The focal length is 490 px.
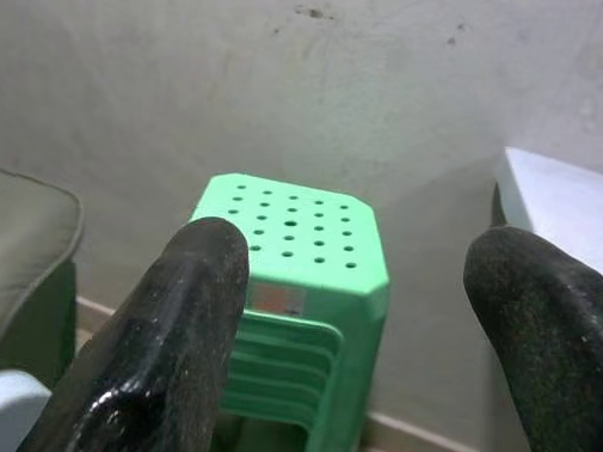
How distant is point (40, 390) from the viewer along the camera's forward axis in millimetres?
341

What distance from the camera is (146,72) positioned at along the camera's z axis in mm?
862

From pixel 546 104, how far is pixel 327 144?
1.162 ft

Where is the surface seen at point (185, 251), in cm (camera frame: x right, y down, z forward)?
(-1.9, 0.4, 8.1)

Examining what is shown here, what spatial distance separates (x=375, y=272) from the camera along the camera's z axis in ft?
1.989

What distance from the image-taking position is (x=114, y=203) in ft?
3.249

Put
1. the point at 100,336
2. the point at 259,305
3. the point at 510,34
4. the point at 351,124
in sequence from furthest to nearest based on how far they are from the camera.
the point at 351,124
the point at 510,34
the point at 259,305
the point at 100,336

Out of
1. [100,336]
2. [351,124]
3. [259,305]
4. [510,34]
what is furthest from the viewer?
[351,124]

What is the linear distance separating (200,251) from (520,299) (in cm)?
5.4

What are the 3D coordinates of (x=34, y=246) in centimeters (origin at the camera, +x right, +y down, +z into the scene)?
(-31.0, 2.4, 57.7)

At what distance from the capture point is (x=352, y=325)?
58.4cm

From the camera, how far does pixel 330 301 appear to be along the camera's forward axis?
1.874ft

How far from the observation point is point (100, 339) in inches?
2.53

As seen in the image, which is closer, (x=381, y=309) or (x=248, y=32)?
(x=381, y=309)

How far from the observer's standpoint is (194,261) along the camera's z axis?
0.077 meters

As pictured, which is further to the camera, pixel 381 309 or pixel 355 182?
pixel 355 182

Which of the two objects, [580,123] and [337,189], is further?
[337,189]

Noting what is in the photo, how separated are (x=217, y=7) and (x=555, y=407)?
2.742ft

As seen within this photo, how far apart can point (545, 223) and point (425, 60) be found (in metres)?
0.368

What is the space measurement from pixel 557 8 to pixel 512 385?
0.746m

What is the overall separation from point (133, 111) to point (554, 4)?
71.8cm

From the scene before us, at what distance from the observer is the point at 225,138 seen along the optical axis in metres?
0.874

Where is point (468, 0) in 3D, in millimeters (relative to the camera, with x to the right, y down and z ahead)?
(246, -331, 688)
